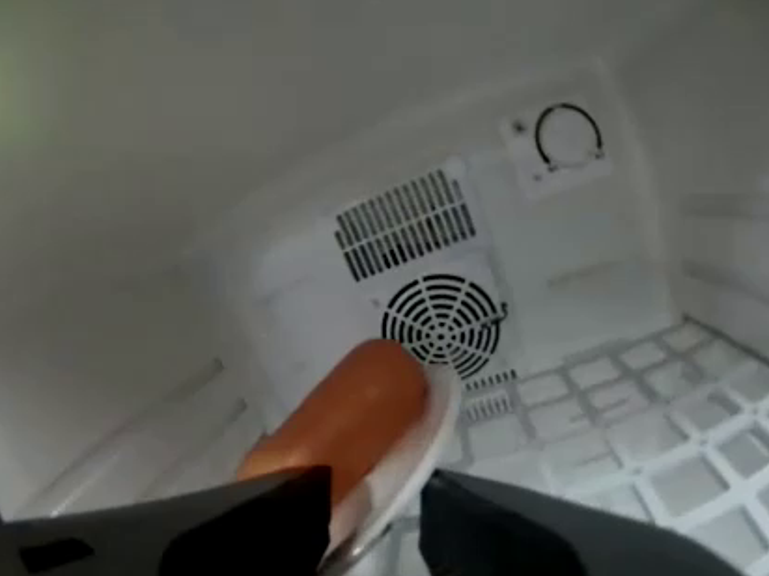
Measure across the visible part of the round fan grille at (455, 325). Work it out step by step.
True size ≈ 8.8 cm
Opposite edges: (395, 295), (496, 346)
Apparent size = √((496 - 395)² + (346 - 295)²) = 113 px
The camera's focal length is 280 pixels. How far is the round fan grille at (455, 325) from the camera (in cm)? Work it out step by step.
Depth = focal length · true size / apparent size = 280 · 8.8 / 113 = 21.8 cm
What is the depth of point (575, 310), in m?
0.19
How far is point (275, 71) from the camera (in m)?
0.11
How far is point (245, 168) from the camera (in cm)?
17.9
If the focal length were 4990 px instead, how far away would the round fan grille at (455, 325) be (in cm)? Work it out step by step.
Depth = focal length · true size / apparent size = 4990 · 8.8 / 113 = 388.6 cm
